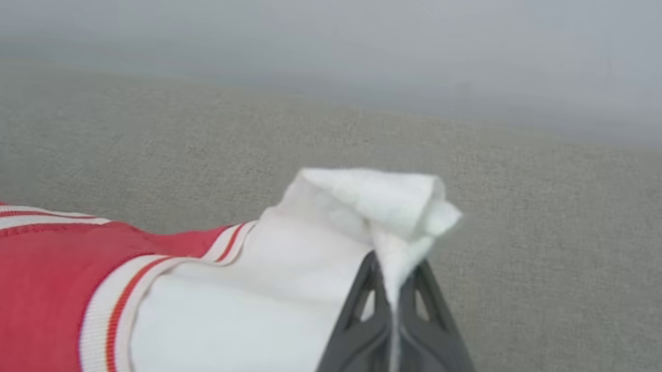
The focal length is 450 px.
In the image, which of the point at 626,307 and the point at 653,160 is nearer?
the point at 626,307

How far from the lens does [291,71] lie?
0.579 metres

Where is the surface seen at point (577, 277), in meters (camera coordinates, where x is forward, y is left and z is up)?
(0.271, -0.162, -0.059)

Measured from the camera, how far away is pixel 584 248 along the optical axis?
0.285 meters

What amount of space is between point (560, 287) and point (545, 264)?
0.69 inches

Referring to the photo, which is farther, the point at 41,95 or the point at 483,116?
the point at 483,116

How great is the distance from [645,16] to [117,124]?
48.5 centimetres

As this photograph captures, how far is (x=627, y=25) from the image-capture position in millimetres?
413

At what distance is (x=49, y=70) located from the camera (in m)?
0.471

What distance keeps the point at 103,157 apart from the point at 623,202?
1.313 ft

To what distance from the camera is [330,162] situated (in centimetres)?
35.1

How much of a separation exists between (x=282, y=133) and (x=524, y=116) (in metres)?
0.312

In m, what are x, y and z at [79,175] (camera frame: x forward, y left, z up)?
(0.363, 0.189, 0.007)

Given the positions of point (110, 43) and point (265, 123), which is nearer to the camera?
point (265, 123)

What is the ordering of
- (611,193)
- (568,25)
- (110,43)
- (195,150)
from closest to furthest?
(611,193), (195,150), (568,25), (110,43)

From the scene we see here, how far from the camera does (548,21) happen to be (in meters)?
0.436

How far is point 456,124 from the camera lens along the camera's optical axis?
1.244 ft

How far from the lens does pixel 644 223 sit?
0.970 ft

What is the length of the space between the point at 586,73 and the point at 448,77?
0.149 metres

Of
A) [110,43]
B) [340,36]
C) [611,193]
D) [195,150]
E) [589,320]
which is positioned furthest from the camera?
[110,43]

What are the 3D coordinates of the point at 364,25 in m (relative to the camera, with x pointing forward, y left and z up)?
(0.501, -0.038, 0.172)

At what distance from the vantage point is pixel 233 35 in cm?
56.2

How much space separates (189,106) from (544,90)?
0.373 meters
